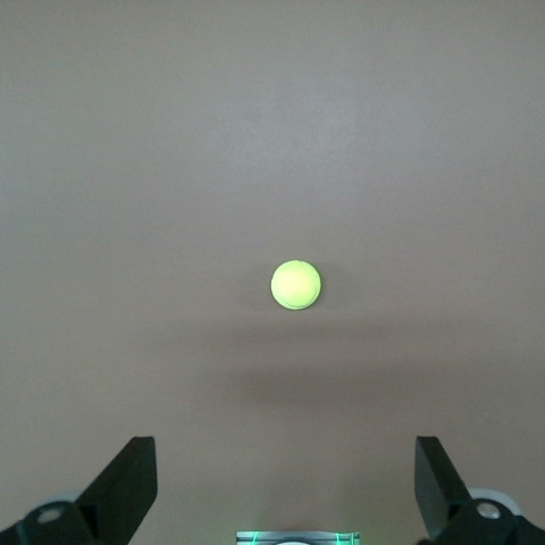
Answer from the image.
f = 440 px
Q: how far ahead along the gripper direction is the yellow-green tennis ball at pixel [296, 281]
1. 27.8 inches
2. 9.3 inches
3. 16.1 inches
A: 3
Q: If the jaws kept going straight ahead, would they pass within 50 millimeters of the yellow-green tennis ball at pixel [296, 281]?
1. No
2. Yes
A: 2
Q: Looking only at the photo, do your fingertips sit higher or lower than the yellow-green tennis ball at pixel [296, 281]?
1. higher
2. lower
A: 2
